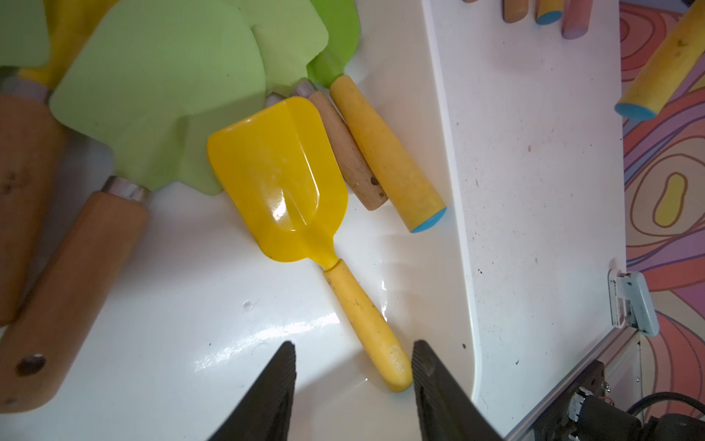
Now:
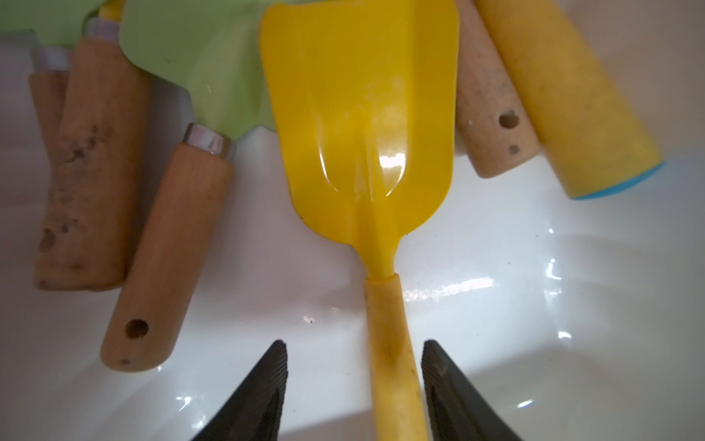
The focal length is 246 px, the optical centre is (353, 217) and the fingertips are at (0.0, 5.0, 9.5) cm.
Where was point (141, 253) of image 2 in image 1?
[44, 291]
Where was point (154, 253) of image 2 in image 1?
[62, 290]
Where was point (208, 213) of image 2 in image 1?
[124, 252]
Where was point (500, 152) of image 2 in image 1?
[375, 197]
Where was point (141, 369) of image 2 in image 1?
[27, 408]
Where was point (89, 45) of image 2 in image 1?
[15, 102]
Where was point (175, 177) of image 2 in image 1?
[95, 221]
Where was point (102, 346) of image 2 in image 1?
out of view
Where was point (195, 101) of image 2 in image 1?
[118, 158]
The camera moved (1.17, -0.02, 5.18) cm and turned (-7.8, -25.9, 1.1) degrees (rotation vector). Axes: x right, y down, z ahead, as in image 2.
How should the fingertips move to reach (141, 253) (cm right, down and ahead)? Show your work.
Match in image 1: (44, 291)
Lens distortion: small
With the camera's turn undone = (44, 291) rotated by (7.8, 25.9, -1.1) degrees = (240, 242)
Parallax in x = 240 − 141 = 99 px
Pixels from centre = 240 − 353 = -113 px
Depth = (focal length × move right − pixels from centre × move ahead) ÷ parallax = (246 × 1.17 − (-113) × 5.18) ÷ 99 = (287.82 − (-585.34)) ÷ 99 = 873.16 ÷ 99 = 8.8 cm
Right of the camera = (x − centre x) × depth ÷ focal length = (141 − 353) × 8.8 ÷ 246 = -7.6 cm
Down from the camera = (y − centre y) × depth ÷ focal length = (253 − 217) × 8.8 ÷ 246 = 1.3 cm
Offset = (right, down, depth) − fingertips = (-7.6, 1.3, 8.8) − (0.0, 5.0, 9.5) = (-7.6, -3.7, -0.7) cm
Is that point where the fingertips would close? no
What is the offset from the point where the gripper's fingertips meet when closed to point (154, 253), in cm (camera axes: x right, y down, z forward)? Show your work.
Match in image 1: (62, 290)
Lens distortion: small
With the camera's turn undone = (62, 290) rotated by (7.8, 25.9, -1.1) degrees = (248, 242)
Parallax in x = 248 − 154 = 94 px
Pixels from centre = 248 − 353 = -105 px
Depth = (focal length × move right − pixels from centre × move ahead) ÷ parallax = (246 × 1.17 − (-105) × 5.18) ÷ 94 = (287.82 − (-543.9)) ÷ 94 = 831.72 ÷ 94 = 8.8 cm
Right of the camera = (x − centre x) × depth ÷ focal length = (154 − 353) × 8.8 ÷ 246 = -7.1 cm
Down from the camera = (y − centre y) × depth ÷ focal length = (253 − 217) × 8.8 ÷ 246 = 1.3 cm
Offset = (right, down, depth) − fingertips = (-7.1, 1.3, 8.8) − (0.0, 5.0, 9.5) = (-7.1, -3.7, -0.7) cm
Is that point where the fingertips would close? no
